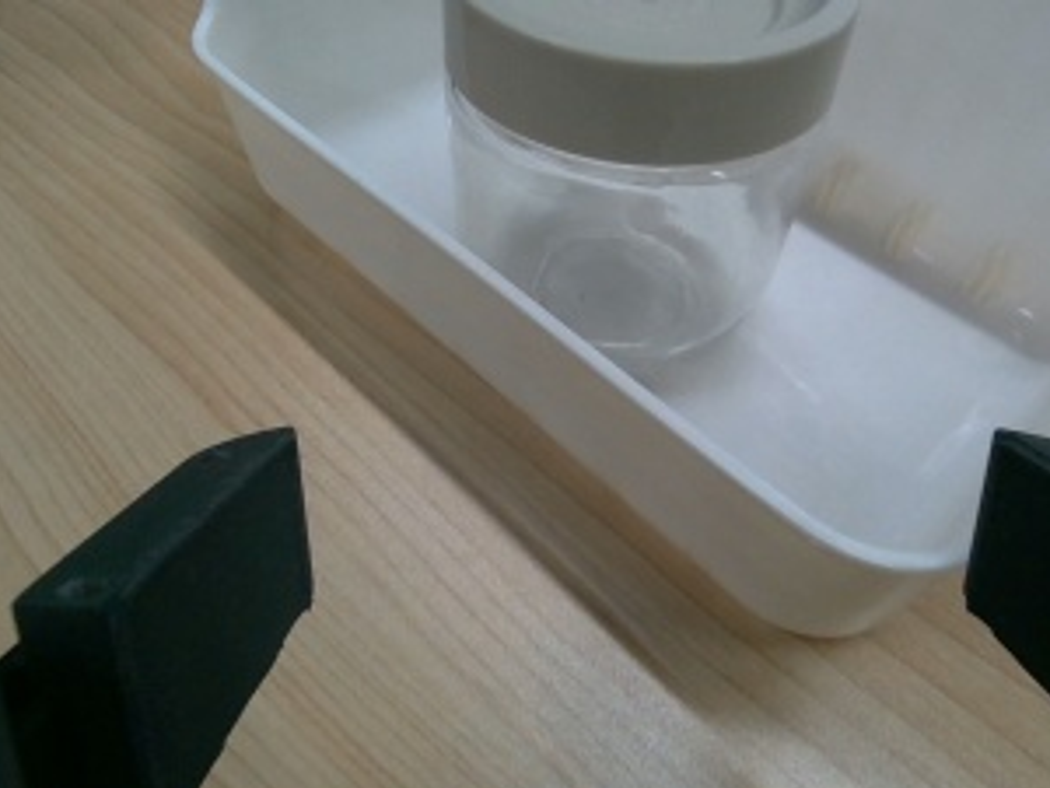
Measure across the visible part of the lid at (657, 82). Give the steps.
Actual span ≈ 7.0 cm
Edge pixels: (453, 82), (834, 82)
Apparent span = 834 - 453 = 381 px
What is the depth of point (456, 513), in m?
0.172
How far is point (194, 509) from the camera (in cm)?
7.1
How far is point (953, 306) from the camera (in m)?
0.215
